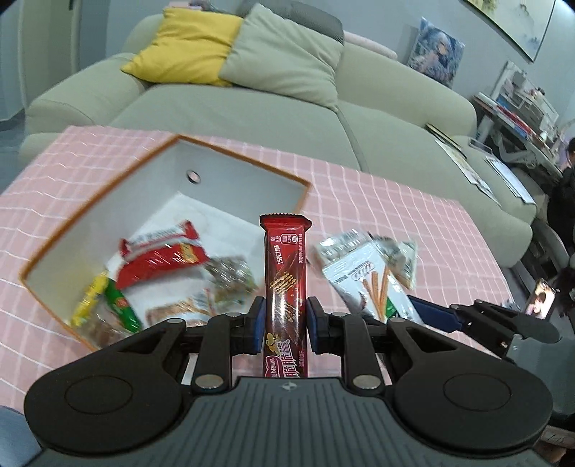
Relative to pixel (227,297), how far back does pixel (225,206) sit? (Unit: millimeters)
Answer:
110
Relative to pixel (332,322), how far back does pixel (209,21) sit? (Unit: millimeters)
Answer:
632
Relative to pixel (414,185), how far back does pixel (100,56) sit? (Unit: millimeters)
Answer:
694
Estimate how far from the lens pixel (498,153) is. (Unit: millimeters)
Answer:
1238
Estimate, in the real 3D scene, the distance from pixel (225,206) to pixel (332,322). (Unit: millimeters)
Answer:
331
